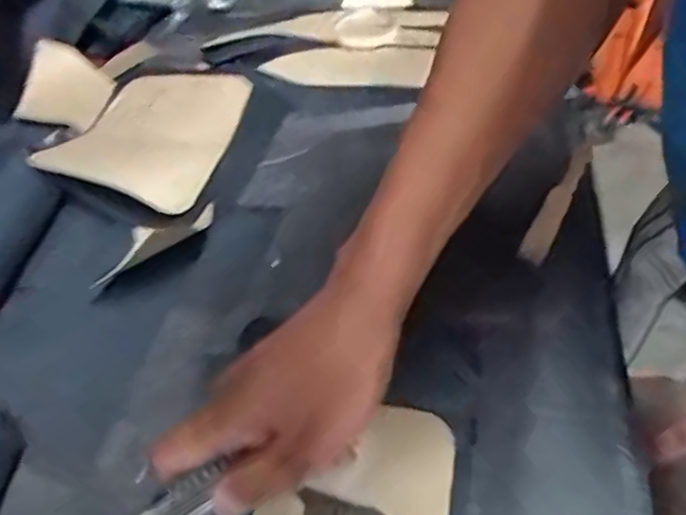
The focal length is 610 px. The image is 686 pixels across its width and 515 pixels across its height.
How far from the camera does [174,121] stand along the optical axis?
25.98 inches

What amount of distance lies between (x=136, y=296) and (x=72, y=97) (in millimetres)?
326

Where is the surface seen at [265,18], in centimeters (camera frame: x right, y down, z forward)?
(-9.9, -30.6, 76.9)

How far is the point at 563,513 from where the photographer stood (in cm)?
39.3

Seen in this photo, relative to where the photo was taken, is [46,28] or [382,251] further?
[46,28]

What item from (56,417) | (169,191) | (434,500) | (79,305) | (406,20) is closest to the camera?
(434,500)

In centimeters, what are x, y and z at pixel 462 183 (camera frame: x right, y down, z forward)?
(6.0, -3.7, 30.3)

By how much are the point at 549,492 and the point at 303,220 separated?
302 mm

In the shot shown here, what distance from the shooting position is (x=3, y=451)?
411mm

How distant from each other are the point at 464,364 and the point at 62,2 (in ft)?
2.182

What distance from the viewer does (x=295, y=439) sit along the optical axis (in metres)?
0.287

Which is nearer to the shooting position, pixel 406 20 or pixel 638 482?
pixel 638 482

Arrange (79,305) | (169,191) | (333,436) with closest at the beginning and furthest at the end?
(333,436)
(79,305)
(169,191)

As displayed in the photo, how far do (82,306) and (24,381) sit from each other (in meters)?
0.075

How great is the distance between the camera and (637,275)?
2.179ft

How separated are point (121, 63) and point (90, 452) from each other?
495 millimetres

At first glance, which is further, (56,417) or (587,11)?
(56,417)

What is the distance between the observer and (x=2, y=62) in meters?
0.731

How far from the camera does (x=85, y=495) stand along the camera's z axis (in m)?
0.414

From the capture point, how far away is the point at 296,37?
750 mm

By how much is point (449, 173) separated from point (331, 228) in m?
0.261

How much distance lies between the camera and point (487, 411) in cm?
42.8

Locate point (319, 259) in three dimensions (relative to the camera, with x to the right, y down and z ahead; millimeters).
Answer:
(-20, 2, 527)
